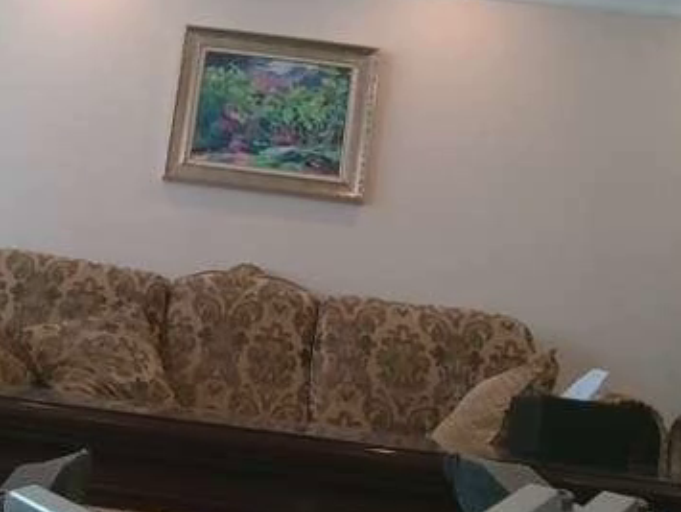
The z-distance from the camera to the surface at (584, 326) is 3.02 m.
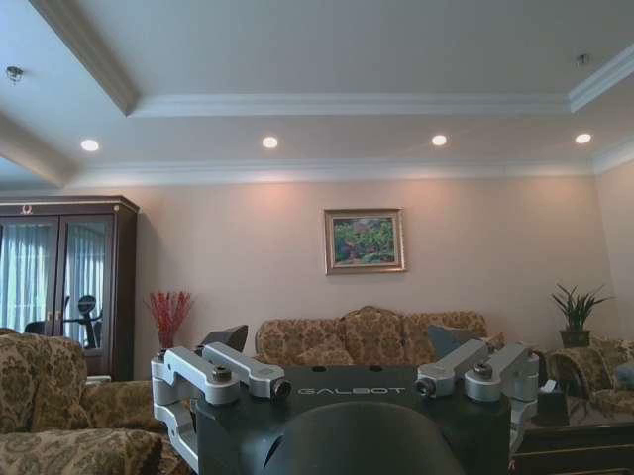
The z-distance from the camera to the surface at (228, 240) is 3.75 m.
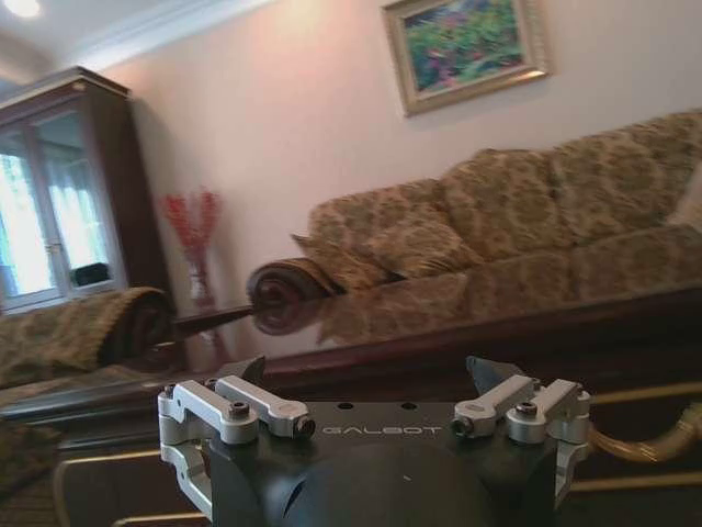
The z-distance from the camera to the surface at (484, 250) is 2.09 m.
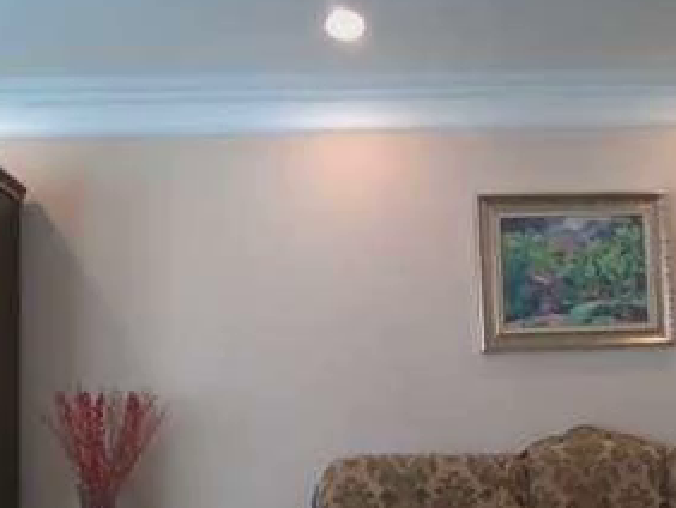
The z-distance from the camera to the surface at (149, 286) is 3.87 m.
